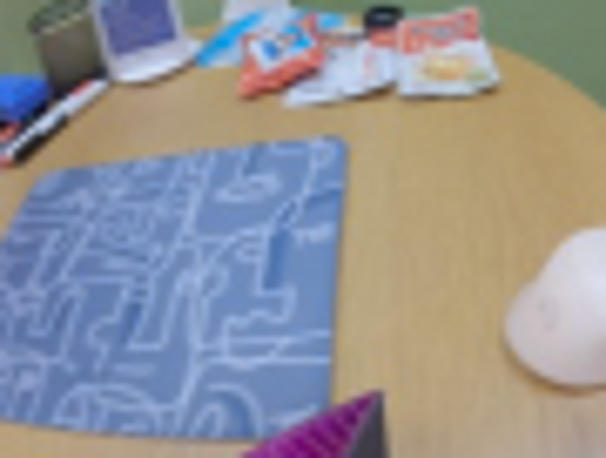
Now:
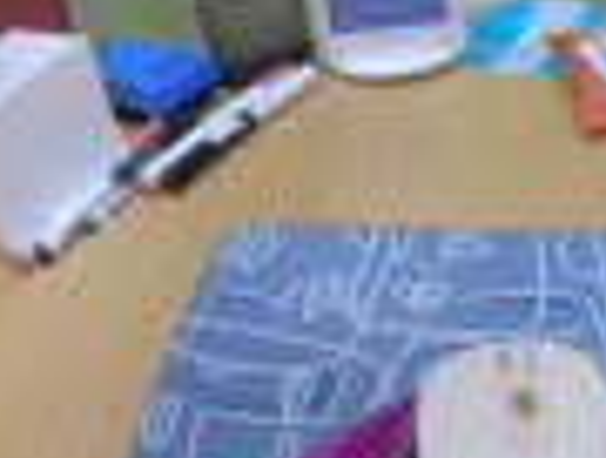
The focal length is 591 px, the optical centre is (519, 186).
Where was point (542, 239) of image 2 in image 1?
[185, 157]
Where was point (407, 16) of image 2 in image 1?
[153, 39]
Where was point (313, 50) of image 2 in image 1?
[105, 70]
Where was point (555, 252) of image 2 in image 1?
[188, 163]
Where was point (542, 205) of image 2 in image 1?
[195, 140]
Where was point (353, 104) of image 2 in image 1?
[125, 100]
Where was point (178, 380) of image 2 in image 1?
[5, 247]
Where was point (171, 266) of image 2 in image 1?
[13, 199]
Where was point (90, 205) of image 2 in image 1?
out of view
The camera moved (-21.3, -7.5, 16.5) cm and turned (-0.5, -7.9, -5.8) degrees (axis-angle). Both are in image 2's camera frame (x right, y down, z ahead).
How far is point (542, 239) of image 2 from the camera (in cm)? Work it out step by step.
Match in image 1: (185, 157)
Lens distortion: too large to triangulate
Depth ≈ 28.0 cm
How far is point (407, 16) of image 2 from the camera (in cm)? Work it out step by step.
Match in image 1: (153, 39)
Lens distortion: too large to triangulate
Depth ≈ 39.3 cm
